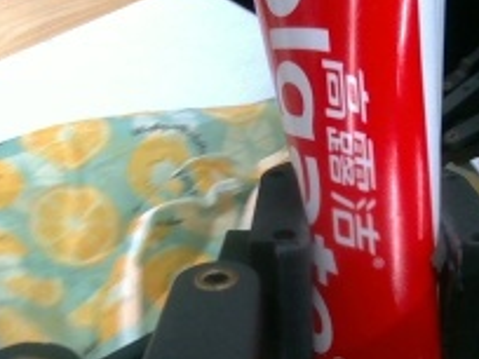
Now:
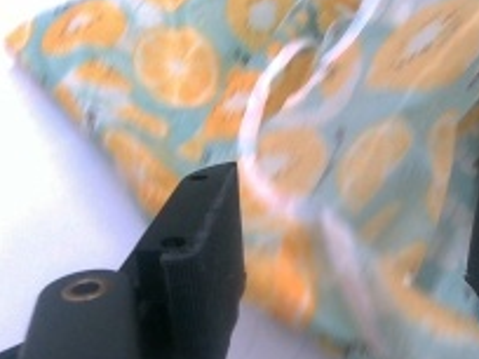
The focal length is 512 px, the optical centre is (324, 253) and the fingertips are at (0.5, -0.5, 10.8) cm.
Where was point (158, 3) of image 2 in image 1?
[59, 163]
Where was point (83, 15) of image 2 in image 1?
out of view
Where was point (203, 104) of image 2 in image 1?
[100, 261]
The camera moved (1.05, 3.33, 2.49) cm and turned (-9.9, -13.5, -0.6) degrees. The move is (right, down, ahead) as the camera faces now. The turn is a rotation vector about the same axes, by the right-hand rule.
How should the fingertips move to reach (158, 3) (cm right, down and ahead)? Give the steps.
Same point in image 1: (59, 163)
Lens distortion: small
Without the rotation = (59, 163) rotated by (9.9, 13.5, 0.6) degrees = (191, 78)
Parallax in y = 78 - 3 = 75 px
Pixels from centre = 78 - 253 = -175 px
Depth = (focal length × move down - pixels from centre × move ahead) / parallax = (512 × 3.33 - (-175) × 2.49) / 75 = (1704.96 - (-435.75)) / 75 = 2140.71 / 75 = 28.5 cm
Right of the camera ≈ -9.3 cm
Down from the camera ≈ -14.1 cm
Offset = (right, down, depth) - fingertips = (-9.3, -14.1, 28.5) - (0.5, -0.5, 10.8) = (-9.8, -13.6, 17.7) cm
Is that point where the fingertips would close? no
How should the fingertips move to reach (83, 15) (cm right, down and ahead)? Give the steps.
Same point in image 1: out of view, so can't triangulate
Depth by eye ≈ 27.5 cm
Right of the camera ≈ -13.1 cm
Down from the camera ≈ -13.0 cm
Offset = (right, down, depth) - fingertips = (-13.1, -13.0, 27.5) - (0.5, -0.5, 10.8) = (-13.6, -12.5, 16.7) cm
Is that point where the fingertips would close? no
